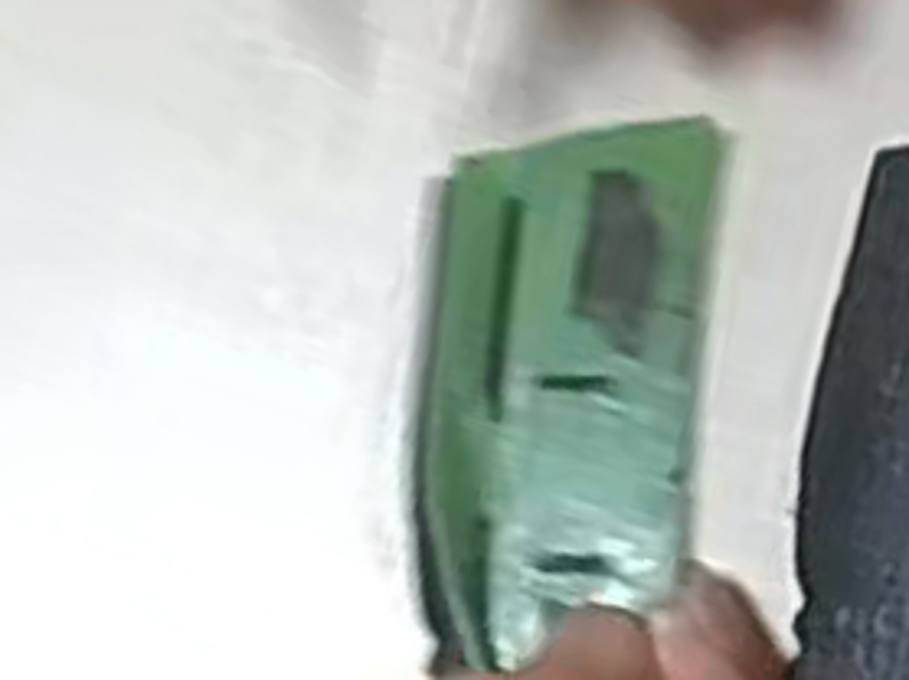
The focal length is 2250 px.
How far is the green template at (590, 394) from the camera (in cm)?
22.5
